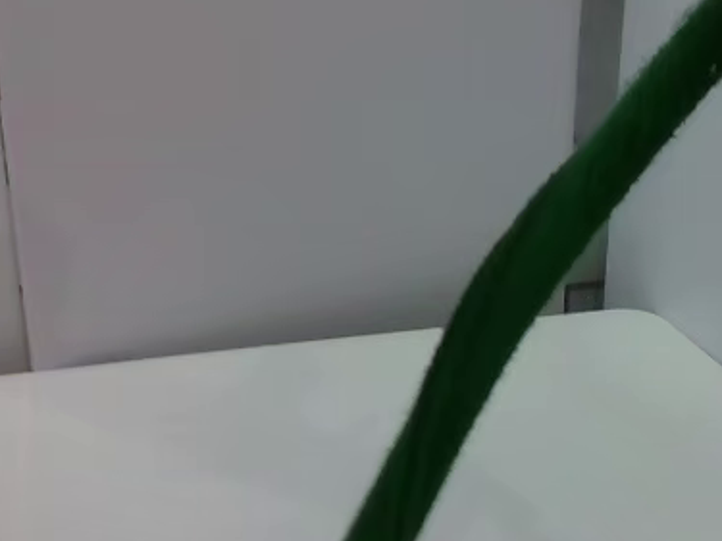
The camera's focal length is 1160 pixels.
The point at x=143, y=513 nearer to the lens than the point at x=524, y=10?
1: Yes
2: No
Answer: 1: Yes
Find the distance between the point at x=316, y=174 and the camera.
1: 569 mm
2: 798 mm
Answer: 2: 798 mm
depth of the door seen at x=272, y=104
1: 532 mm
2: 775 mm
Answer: 2: 775 mm
